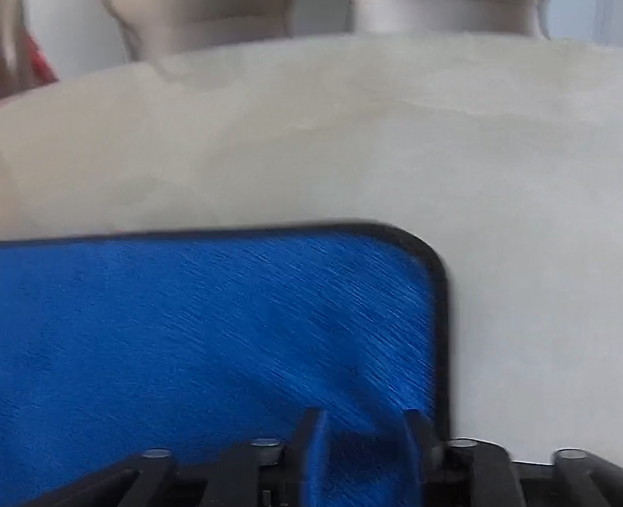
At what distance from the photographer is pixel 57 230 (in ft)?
0.988

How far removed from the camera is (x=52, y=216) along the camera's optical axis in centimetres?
31.5

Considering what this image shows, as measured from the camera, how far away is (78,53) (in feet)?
4.241

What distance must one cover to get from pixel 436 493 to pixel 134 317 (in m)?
0.179

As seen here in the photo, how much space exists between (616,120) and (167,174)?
12.08 inches

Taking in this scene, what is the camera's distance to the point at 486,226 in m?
0.231

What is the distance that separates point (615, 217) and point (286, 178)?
184 millimetres

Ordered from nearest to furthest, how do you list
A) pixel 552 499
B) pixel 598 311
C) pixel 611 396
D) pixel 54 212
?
1. pixel 552 499
2. pixel 611 396
3. pixel 598 311
4. pixel 54 212

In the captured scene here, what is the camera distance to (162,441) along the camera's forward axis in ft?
0.584

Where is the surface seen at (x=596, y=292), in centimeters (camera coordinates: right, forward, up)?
(12.4, 19.1, -1.5)

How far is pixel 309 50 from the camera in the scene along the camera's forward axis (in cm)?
43.3

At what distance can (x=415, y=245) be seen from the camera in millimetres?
229

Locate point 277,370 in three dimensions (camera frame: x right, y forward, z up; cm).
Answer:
(-1.4, 19.2, -4.6)

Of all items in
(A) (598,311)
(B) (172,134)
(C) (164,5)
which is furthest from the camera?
(C) (164,5)

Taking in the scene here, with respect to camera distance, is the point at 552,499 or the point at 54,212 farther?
the point at 54,212

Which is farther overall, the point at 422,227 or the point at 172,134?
the point at 172,134

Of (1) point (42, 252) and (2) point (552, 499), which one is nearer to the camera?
(2) point (552, 499)

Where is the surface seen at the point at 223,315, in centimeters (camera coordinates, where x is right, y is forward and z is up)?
(-3.9, 21.8, -2.7)

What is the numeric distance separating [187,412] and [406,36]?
384mm

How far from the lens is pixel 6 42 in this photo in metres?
0.834

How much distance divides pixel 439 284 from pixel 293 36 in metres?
0.871

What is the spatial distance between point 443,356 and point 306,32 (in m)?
1.031

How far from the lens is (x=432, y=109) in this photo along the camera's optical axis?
321 mm
